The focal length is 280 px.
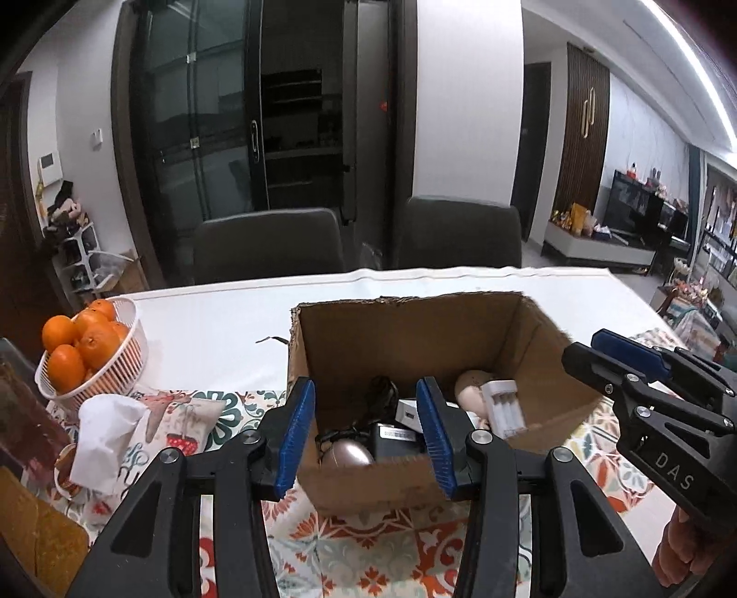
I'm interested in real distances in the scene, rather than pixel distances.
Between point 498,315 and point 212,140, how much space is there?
1.476 m

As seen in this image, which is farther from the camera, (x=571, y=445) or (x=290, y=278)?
(x=290, y=278)

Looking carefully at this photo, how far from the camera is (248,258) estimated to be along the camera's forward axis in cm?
60.6

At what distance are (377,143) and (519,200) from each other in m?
2.269

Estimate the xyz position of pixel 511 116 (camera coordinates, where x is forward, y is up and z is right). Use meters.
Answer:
(1.051, 1.015, 0.756)

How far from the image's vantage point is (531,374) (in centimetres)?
25.5

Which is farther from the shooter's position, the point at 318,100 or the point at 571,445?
the point at 318,100

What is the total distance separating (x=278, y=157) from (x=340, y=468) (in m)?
3.312

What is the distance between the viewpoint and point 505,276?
59.4 cm

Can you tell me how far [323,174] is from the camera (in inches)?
113.24

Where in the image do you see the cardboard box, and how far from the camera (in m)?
[414, 335], 0.276 m

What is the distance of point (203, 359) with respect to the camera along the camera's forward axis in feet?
1.268

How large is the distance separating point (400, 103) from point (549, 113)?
2060 mm

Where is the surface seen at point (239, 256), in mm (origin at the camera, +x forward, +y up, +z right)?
(603, 130, -291)

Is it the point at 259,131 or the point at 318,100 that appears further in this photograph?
the point at 318,100

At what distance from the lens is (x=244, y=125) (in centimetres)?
105.5

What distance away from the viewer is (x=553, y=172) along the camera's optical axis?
2037 mm

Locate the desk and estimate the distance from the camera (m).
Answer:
(221, 331), 0.437 m

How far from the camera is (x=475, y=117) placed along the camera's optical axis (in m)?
1.065
